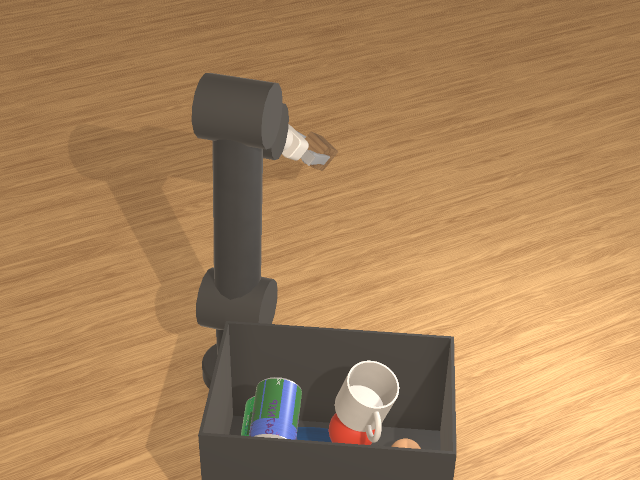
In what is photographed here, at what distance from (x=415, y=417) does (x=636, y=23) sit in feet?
6.23

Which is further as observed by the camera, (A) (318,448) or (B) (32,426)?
(B) (32,426)

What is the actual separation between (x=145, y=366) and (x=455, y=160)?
1.00 metres

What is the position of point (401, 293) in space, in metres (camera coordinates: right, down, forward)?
(0.168, 0.110, 2.195)

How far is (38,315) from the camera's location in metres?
2.12

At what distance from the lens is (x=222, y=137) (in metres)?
1.68

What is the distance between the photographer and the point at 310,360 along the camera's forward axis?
1.81 m

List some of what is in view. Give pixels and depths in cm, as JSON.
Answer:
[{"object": "can", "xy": [276, 409], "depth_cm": 165.1}]

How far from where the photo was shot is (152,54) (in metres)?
3.06

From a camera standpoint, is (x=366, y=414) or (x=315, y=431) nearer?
(x=366, y=414)

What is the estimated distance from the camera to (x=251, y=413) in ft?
5.69

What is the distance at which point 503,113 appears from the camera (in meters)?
2.81

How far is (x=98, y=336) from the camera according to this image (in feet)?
6.81

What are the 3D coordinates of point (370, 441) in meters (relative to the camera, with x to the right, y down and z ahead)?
(0.082, 0.326, 1.724)

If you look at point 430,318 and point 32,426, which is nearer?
point 32,426

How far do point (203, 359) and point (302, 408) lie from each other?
0.22 metres

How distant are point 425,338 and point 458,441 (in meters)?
0.23

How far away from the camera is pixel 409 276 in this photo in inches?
88.26
